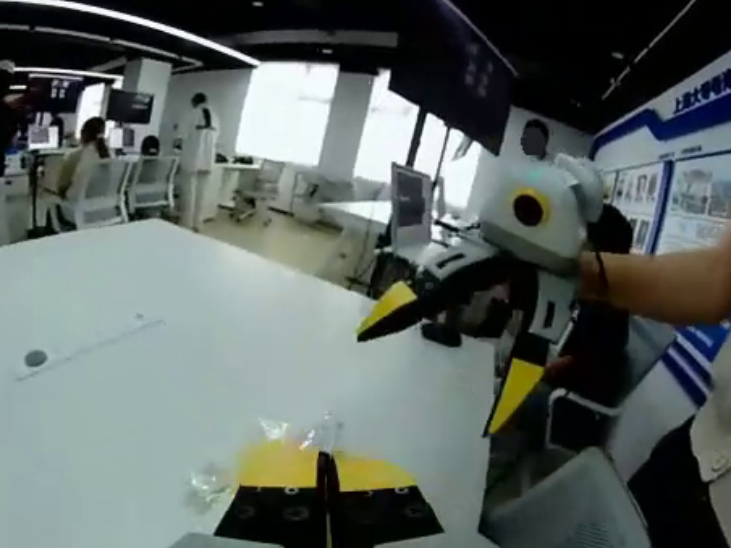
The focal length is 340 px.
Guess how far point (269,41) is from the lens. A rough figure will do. About 397 cm
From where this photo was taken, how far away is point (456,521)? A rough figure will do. About 30 cm
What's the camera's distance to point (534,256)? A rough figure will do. About 23 cm
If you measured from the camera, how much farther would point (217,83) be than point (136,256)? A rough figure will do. About 456 cm
